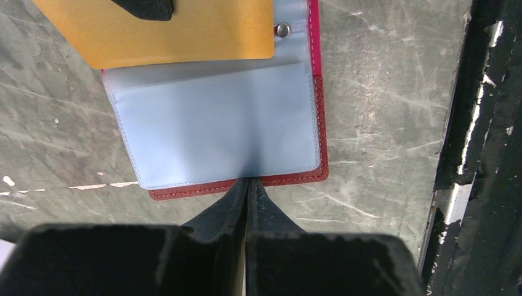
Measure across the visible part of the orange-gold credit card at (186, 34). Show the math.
True size ≈ 8.4 cm
Opposite edges: (63, 34), (273, 34)
Size in the image = 273 - 63 = 210 px
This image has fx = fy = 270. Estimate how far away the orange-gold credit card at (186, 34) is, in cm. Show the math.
Distance from the camera = focal length * true size / size in the image = 270 * 8.4 / 210 = 10.8 cm
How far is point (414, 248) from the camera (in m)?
0.175
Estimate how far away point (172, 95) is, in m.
0.123
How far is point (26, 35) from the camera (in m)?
0.124
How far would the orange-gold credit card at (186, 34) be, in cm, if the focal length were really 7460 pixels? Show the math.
Distance from the camera = focal length * true size / size in the image = 7460 * 8.4 / 210 = 298.4 cm
